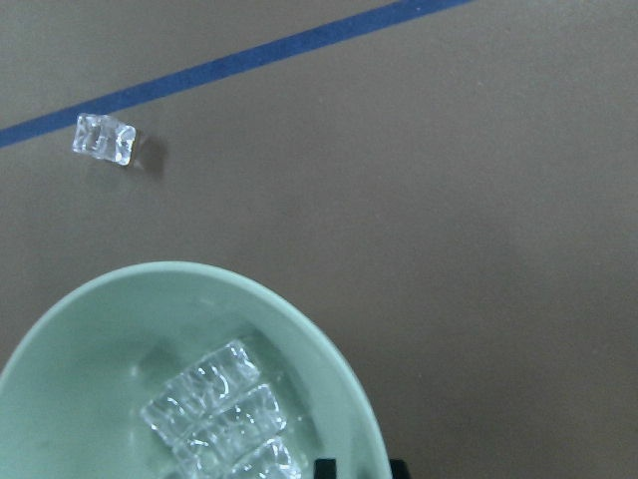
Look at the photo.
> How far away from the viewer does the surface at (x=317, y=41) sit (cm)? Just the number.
19.7
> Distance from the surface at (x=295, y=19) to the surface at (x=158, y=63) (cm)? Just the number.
6.9
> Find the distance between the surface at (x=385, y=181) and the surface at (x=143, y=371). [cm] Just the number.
12.4
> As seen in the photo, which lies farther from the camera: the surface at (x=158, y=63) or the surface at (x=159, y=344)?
surface at (x=158, y=63)
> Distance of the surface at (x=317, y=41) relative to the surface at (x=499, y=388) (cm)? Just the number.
15.5
